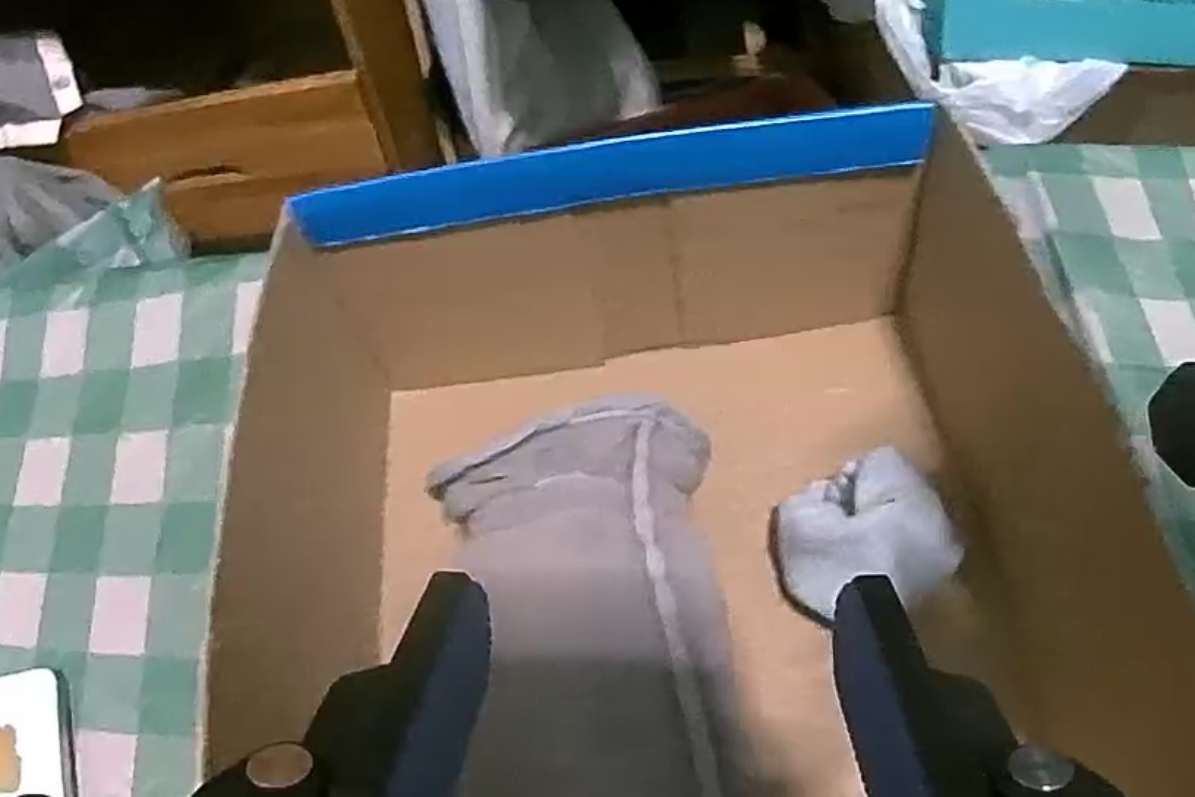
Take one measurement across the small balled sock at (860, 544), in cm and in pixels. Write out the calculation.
True span ≈ 5.7 cm
Endpoints: (778, 585), (943, 503)
Span in the image = √((943 - 778)² + (585 - 503)²) = 184 px
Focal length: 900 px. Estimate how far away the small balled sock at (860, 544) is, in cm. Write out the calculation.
Distance from the camera = focal length × true span / span in the image = 900 × 5.7 / 184 = 27.9 cm
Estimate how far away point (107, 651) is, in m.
0.31
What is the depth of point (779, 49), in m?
0.84
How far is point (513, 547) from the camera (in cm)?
25.8
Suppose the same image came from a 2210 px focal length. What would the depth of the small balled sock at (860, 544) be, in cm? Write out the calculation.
Distance from the camera = focal length × true span / span in the image = 2210 × 5.7 / 184 = 68.5 cm
